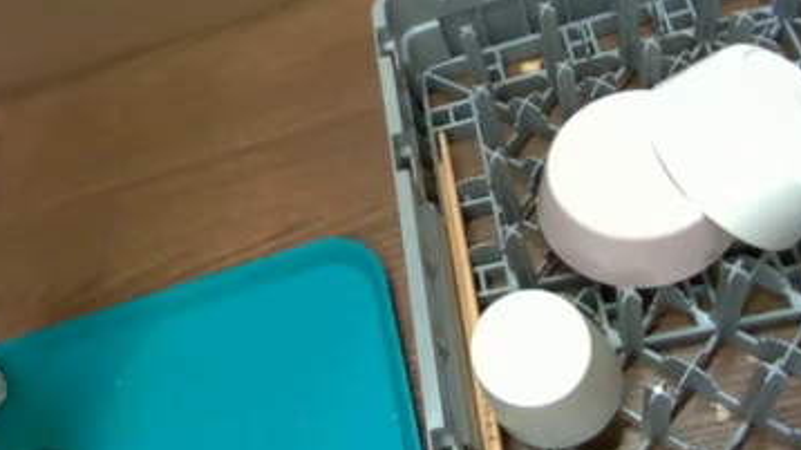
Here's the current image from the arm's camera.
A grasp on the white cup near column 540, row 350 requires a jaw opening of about 6.1 cm.
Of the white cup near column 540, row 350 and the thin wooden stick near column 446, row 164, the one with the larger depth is the thin wooden stick.
